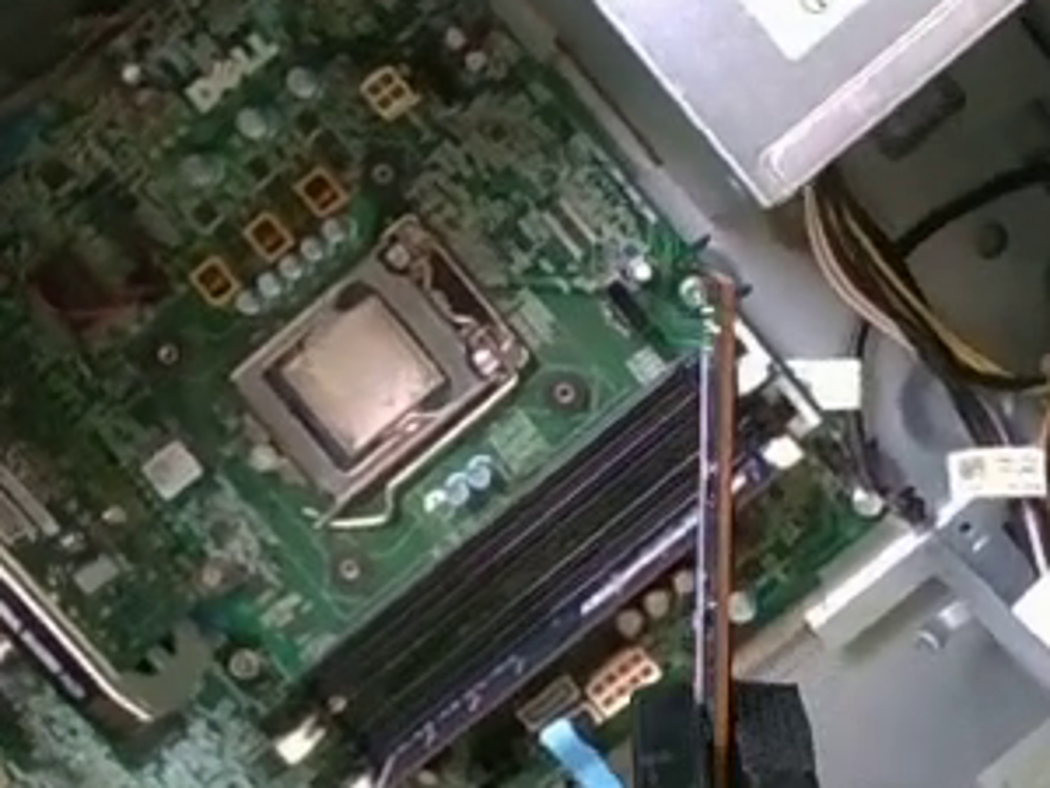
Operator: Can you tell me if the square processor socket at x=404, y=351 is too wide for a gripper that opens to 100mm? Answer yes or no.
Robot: no
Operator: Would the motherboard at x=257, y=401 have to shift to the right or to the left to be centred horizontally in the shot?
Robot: right
